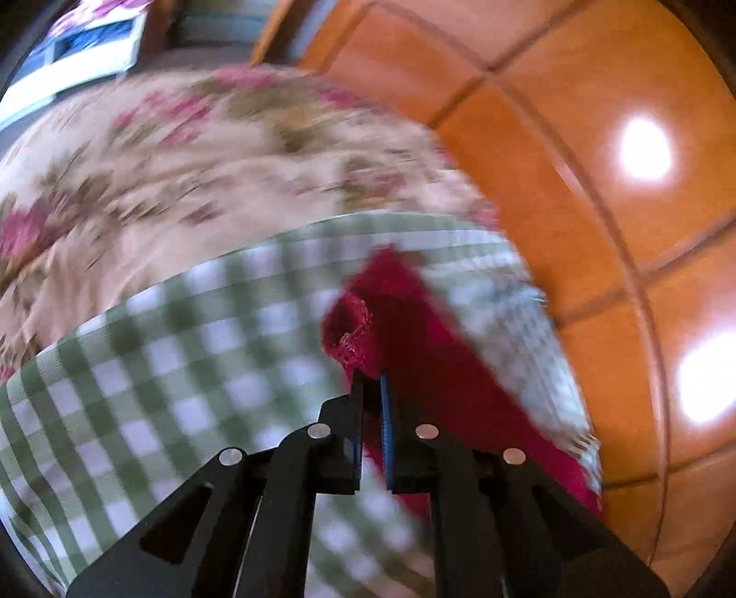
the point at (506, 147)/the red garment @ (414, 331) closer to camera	The red garment @ (414, 331).
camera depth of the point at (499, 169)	37.8 cm.
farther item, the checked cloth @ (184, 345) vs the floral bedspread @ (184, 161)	The floral bedspread.
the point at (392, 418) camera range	8.3 cm.
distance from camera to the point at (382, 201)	18.8 cm.
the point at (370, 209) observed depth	17.7 cm.
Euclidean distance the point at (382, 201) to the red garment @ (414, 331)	9.3 cm.
